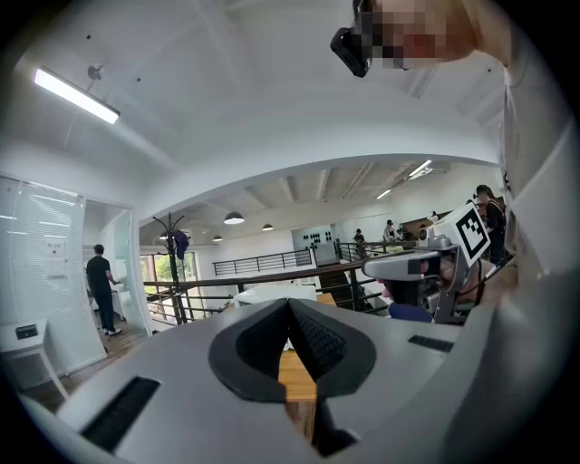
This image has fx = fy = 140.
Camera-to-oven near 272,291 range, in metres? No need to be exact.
0.8
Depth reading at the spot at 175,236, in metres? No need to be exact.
1.0
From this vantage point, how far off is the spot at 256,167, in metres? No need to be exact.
1.5
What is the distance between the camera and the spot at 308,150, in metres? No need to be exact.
1.4
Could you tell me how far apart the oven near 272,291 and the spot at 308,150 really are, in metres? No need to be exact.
1.5
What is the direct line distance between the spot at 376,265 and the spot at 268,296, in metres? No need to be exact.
0.6
